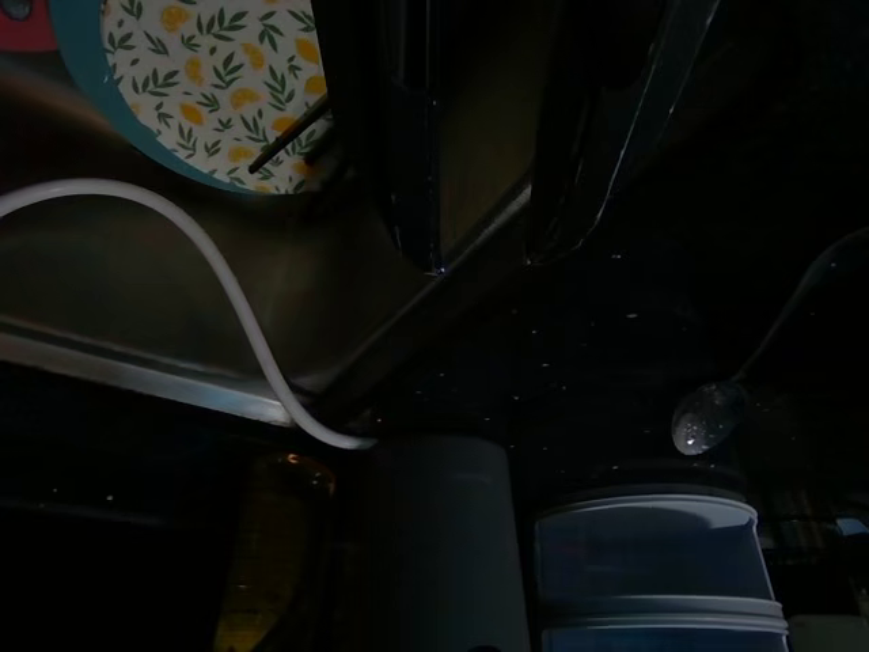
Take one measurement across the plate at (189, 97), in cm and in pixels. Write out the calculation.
True size ≈ 15.9 cm
Edge pixels: (93, 97), (318, 97)
Apparent size = 318 − 93 = 225 px
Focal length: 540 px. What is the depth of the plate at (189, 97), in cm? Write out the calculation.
Depth = focal length × true size ÷ apparent size = 540 × 15.9 ÷ 225 = 38.2 cm
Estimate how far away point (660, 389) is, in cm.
34.8
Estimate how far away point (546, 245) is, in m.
0.100
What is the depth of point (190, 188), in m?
0.439
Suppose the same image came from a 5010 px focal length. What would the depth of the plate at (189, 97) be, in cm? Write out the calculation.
Depth = focal length × true size ÷ apparent size = 5010 × 15.9 ÷ 225 = 354.0 cm
